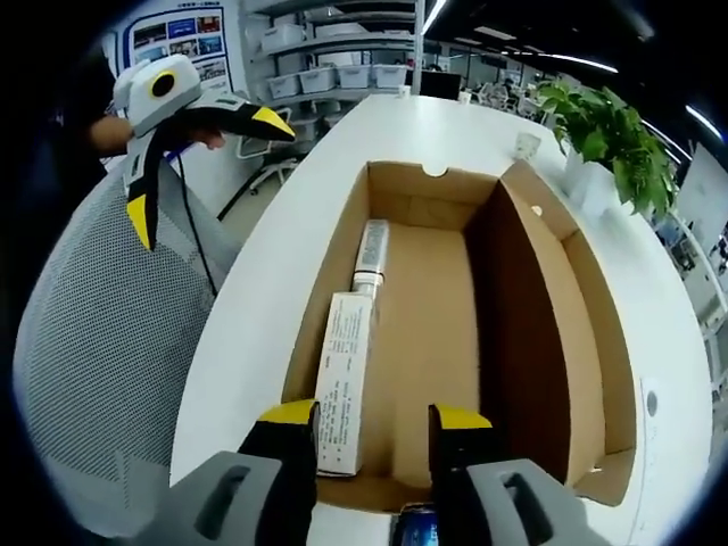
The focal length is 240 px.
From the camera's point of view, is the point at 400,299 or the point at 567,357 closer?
the point at 567,357

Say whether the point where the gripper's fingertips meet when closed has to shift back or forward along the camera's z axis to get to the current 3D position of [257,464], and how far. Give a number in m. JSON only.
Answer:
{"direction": "back", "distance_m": 0.075}

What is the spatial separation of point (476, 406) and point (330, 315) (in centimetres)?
14.3

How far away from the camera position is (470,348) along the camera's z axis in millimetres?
206

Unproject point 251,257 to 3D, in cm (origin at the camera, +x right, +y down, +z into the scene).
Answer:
(-15.7, -4.5, 27.6)

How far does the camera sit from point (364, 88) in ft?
5.176

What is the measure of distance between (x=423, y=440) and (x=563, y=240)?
0.323 metres

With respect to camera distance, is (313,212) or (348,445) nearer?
(348,445)

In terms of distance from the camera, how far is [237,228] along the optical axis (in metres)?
1.567

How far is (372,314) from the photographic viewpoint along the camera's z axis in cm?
16.2

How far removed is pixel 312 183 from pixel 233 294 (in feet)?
0.782

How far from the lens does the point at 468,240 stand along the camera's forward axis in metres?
0.285

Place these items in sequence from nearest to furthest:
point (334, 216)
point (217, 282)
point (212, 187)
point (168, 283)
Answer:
point (168, 283) → point (217, 282) → point (334, 216) → point (212, 187)

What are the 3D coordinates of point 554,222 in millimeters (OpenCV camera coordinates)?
(245, -96, 251)

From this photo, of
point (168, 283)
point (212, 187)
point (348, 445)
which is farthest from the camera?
point (212, 187)

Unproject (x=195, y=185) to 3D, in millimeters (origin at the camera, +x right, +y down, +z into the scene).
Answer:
(-1342, -797, 1285)

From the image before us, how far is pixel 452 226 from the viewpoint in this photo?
0.959ft

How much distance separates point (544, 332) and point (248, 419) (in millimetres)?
242

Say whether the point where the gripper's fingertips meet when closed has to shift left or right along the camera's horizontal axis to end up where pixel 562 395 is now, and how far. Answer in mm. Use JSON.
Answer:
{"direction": "right", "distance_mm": 97}

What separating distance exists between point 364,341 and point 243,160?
2283 mm

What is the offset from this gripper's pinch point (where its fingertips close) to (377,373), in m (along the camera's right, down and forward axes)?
(-0.010, 0.013, 0.066)

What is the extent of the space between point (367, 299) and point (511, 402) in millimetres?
133

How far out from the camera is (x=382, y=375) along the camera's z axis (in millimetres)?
193

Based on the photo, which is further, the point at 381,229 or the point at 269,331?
the point at 381,229

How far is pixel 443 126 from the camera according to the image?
24.04 inches

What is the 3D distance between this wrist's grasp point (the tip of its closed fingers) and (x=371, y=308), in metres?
0.054

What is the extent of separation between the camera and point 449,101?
3.295 ft
